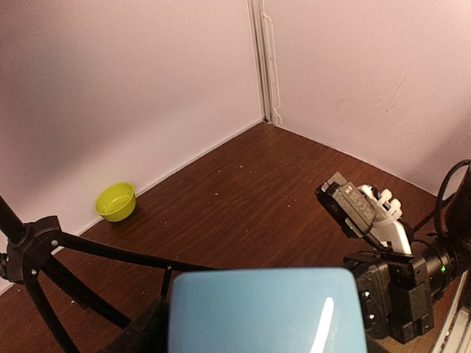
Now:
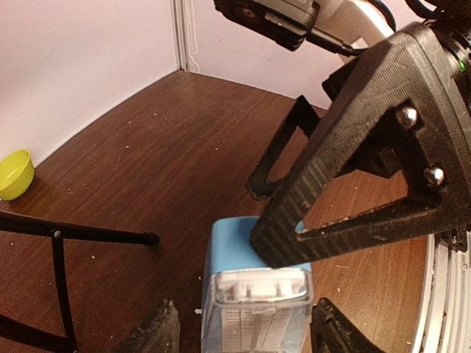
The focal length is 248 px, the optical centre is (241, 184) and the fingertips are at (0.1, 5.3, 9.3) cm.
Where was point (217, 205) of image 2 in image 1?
[282, 254]
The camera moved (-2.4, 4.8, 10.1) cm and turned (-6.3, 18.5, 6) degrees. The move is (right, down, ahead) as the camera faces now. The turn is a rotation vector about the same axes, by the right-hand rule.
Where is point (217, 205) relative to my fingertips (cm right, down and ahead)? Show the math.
Match in image 1: (282, 254)
Lens distortion: too large to triangulate
Depth ≈ 34.8 cm
Right of the camera = (x − centre x) × depth / focal length = (217 − 241) × 34.8 / 248 = -3.4 cm
Down from the camera = (y − centre y) × depth / focal length = (205 − 184) × 34.8 / 248 = 2.9 cm
From the fingertips = (right, down, depth) − fingertips = (-3.4, 2.9, 34.8) − (0.1, 5.3, 9.3) = (-3.5, -2.4, 25.5) cm
Between the fingers? no
